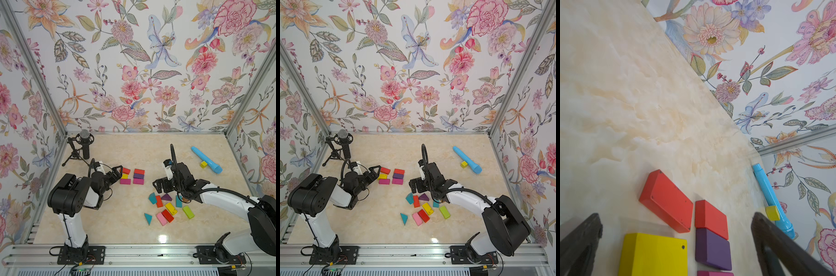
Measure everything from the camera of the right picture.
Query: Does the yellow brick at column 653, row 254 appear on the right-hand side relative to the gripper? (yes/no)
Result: No
